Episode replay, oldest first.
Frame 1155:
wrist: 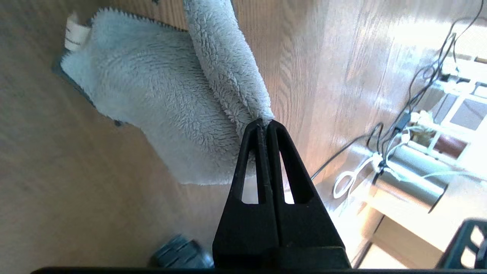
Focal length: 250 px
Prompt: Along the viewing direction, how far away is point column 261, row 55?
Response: It's 396 millimeters away.

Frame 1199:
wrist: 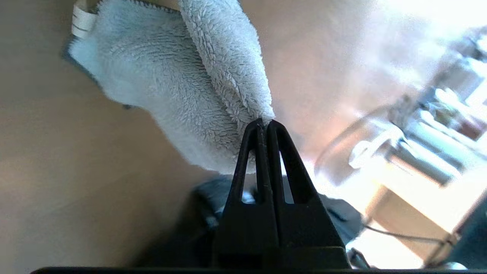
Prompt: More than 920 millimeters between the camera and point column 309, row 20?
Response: nope

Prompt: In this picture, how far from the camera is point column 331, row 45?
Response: Roughly 483 millimeters from the viewpoint.

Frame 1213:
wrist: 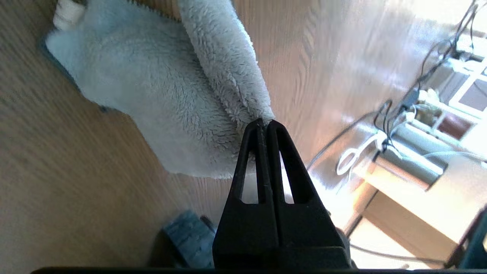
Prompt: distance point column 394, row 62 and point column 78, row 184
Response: Looks like 875 millimeters.

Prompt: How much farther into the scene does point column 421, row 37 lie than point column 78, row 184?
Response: The gap is 568 millimeters.

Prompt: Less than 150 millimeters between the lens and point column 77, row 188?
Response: nope

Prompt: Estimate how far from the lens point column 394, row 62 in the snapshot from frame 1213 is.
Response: 771 millimeters from the camera.

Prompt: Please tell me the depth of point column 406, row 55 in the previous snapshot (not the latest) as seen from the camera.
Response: Depth: 758 millimeters.

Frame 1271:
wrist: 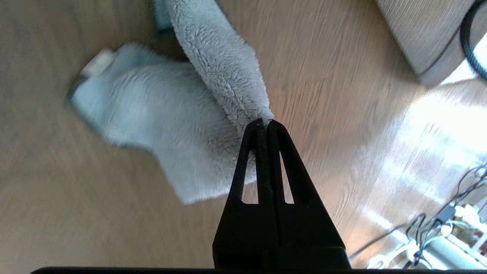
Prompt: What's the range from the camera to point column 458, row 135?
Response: It's about 759 millimeters away.

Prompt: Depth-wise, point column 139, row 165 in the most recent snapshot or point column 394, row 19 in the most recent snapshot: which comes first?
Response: It looks like point column 139, row 165 in the most recent snapshot is nearer.

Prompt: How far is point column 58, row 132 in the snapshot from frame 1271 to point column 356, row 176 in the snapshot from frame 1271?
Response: ~514 millimeters

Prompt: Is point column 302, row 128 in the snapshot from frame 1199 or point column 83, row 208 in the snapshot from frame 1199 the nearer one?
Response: The nearer one is point column 83, row 208 in the snapshot from frame 1199.

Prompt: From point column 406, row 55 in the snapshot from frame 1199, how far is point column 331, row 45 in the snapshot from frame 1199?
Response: They're about 438 millimeters apart.

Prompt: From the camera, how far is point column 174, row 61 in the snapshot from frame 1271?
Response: 211 millimeters or so.

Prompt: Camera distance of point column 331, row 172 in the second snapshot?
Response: 942 millimeters, roughly.

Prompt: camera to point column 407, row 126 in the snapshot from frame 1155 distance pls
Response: 1249 millimeters, roughly.

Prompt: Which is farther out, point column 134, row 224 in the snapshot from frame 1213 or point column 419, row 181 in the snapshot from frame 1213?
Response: Farther: point column 419, row 181 in the snapshot from frame 1213

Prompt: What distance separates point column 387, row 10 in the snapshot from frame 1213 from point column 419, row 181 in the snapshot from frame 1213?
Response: It's about 1021 millimeters.

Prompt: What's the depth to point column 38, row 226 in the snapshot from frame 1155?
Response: 271 millimeters.

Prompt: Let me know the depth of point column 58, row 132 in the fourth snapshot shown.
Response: Roughly 192 millimeters from the viewpoint.

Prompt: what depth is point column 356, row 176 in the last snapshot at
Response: Around 524 millimeters.

